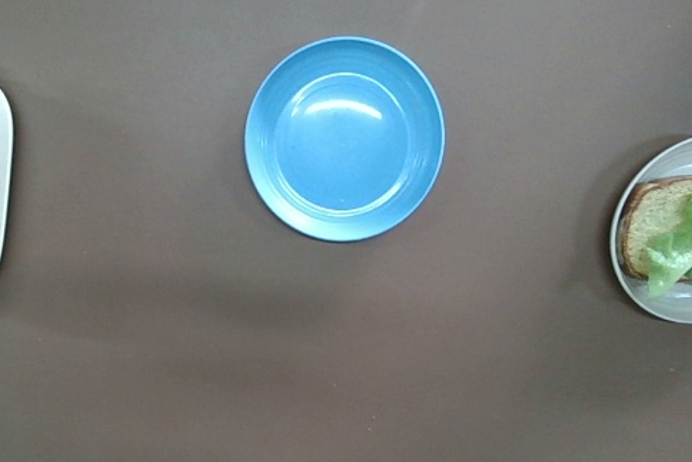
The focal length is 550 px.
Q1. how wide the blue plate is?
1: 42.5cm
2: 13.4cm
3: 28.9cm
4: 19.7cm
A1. 4

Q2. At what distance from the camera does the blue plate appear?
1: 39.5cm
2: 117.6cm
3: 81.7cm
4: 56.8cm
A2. 4

